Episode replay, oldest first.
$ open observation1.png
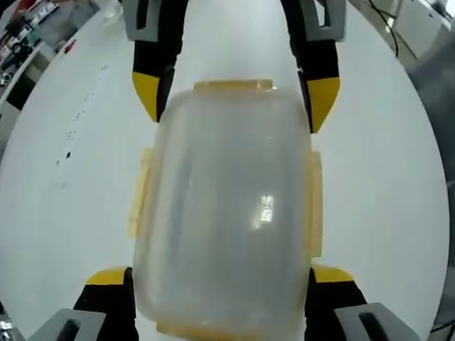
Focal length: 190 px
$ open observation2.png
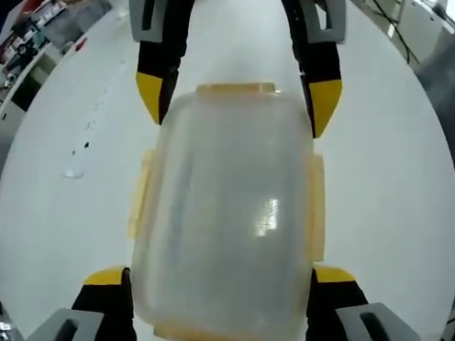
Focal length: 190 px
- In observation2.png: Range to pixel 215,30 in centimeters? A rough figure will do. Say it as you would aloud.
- Thirty-one centimetres.
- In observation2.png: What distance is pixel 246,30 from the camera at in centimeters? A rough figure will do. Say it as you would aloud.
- Thirty centimetres.
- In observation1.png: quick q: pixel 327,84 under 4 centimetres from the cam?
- Nope.
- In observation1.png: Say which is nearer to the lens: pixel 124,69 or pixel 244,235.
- Pixel 244,235.
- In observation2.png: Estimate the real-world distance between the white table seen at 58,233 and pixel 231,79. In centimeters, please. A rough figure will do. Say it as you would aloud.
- Thirty-four centimetres.
